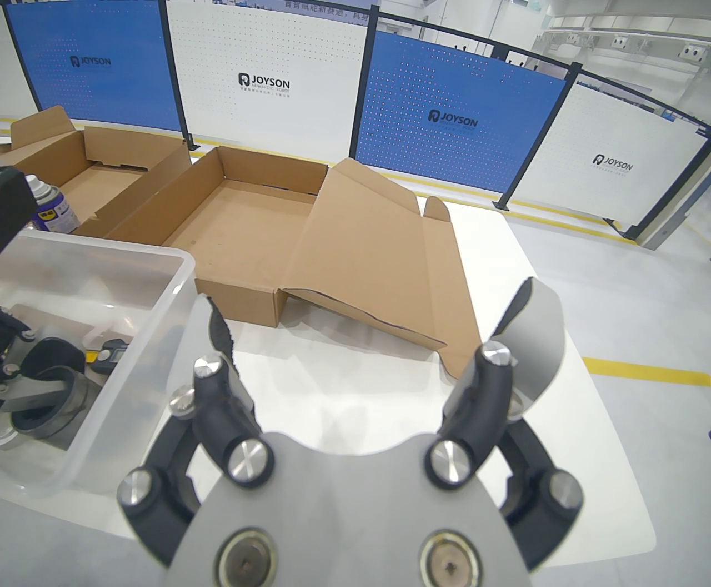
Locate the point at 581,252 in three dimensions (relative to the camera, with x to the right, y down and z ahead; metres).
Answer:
(1.846, -0.245, 2.075)

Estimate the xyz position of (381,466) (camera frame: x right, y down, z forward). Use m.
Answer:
(0.006, 0.041, 0.058)

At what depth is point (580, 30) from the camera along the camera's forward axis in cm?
222.4

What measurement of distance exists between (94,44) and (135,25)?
0.447 m

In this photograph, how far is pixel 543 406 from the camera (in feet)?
0.988

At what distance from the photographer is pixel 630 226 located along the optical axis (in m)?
2.496

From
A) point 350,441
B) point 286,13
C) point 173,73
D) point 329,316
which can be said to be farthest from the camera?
point 173,73

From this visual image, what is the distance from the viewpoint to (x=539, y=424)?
28.4cm

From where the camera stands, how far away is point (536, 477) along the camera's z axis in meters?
0.067

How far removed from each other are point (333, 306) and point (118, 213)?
336 millimetres

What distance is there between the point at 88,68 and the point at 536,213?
412.6 cm

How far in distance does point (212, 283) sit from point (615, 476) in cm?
47.7

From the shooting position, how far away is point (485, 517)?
5.0cm

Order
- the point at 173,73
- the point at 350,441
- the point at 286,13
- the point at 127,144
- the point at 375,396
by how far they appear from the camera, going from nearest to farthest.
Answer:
the point at 350,441, the point at 375,396, the point at 127,144, the point at 286,13, the point at 173,73

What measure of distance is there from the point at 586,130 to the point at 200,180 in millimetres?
2772

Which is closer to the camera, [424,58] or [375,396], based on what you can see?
[375,396]

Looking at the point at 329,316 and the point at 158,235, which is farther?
the point at 158,235

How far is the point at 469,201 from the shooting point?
237.5 cm

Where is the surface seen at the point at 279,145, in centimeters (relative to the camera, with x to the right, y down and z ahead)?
(-67.1, -123.9, 237.5)

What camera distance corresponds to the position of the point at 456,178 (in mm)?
2419

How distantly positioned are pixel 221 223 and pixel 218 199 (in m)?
0.075

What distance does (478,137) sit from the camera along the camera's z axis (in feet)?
7.006

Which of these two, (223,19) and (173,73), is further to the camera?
(173,73)
